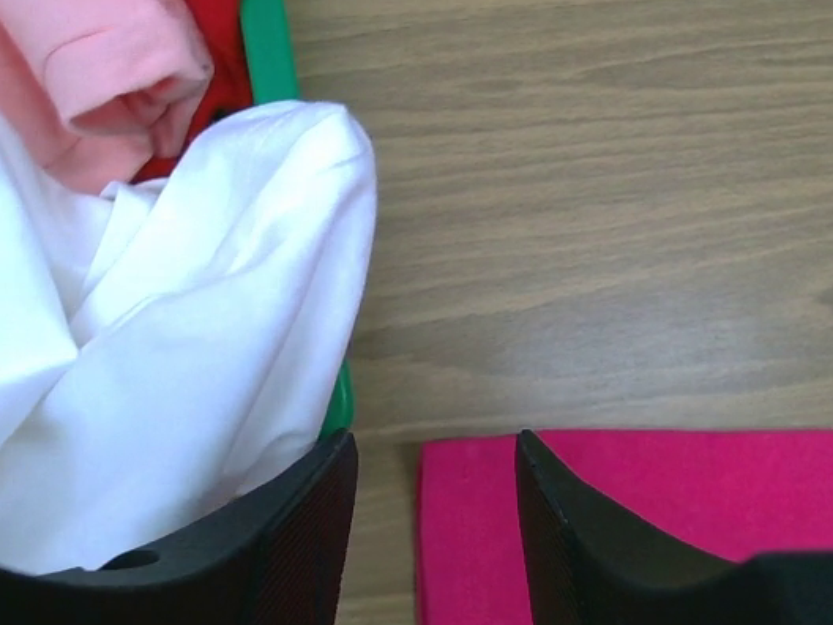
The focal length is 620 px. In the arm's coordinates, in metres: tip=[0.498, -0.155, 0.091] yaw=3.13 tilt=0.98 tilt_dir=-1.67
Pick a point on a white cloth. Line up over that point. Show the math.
White cloth: pixel (150, 333)
Spot straight below the gripper: (415, 439)
Offset right in the image: about -0.058 m
Offset up in the image: about 0.023 m
Image right, in the arm's axes = (cos(yaw), sin(yaw)) = (cos(3.13), sin(3.13)) = (-1.000, 0.012)
Image up, in the arm's axes = (-sin(yaw), cos(yaw)) = (-0.012, -1.000)
Move = offset right * image right + offset up * image up = -0.058 * (-1.000, 0.012) + 0.023 * (-0.012, -1.000) = (0.058, -0.024) m
Goal = tip + move = (0.498, -0.155) + (0.058, -0.024) = (0.556, -0.179) m
Distance to move = sqrt(0.058^2 + (-0.024)^2) = 0.063 m
Already lined up (within 0.02 m)? 0.063 >= 0.02, so no
